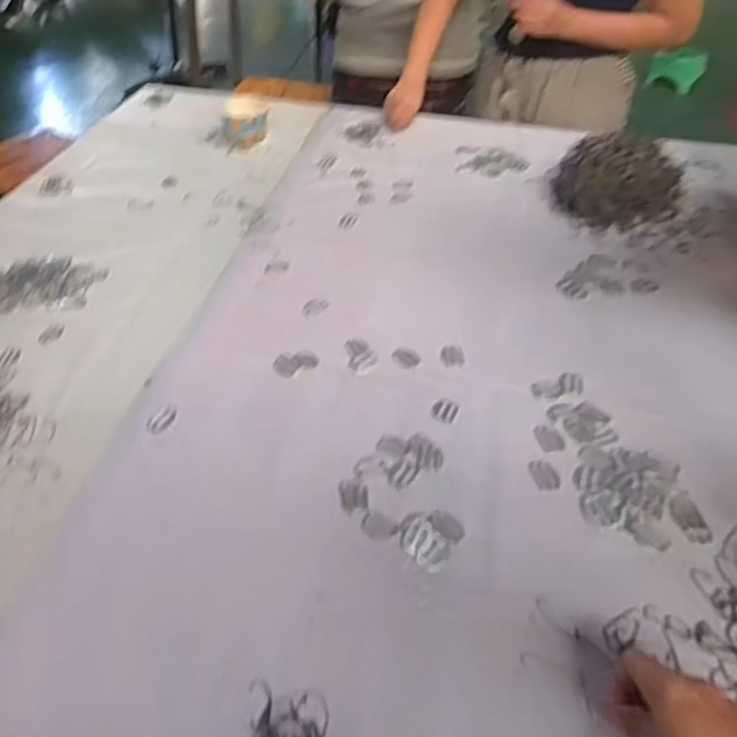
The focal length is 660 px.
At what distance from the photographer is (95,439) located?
717mm

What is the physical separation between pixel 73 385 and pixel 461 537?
1.480 ft

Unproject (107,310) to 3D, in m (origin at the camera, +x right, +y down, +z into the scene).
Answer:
(-0.356, -0.077, 0.858)

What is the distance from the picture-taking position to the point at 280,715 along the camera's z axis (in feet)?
1.858

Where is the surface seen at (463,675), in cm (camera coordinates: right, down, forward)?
(6.3, 23.0, 61.6)

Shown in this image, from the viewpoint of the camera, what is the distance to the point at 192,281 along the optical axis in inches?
36.19

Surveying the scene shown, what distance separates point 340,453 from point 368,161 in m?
0.656

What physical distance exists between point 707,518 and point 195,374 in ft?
1.717

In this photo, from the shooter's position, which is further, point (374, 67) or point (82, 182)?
point (374, 67)

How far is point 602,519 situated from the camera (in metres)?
0.726

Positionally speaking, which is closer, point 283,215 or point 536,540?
point 536,540

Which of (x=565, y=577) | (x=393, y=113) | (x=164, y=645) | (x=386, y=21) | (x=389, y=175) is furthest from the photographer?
(x=386, y=21)

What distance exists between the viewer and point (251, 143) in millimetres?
1214

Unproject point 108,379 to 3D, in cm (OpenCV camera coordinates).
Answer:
(-31.5, 1.4, 77.6)

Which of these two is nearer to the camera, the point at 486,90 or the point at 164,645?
the point at 164,645

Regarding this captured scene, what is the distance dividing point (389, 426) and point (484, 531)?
14.0 centimetres

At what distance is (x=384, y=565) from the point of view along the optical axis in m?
0.669

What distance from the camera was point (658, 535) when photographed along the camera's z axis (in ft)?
2.365

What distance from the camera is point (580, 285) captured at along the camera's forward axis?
3.239 ft

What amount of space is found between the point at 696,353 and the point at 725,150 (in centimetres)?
55.5

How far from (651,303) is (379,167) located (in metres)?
0.482

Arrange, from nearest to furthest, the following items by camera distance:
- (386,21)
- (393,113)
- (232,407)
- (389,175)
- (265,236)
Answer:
1. (232,407)
2. (265,236)
3. (389,175)
4. (393,113)
5. (386,21)

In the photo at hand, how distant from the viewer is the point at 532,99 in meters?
1.353
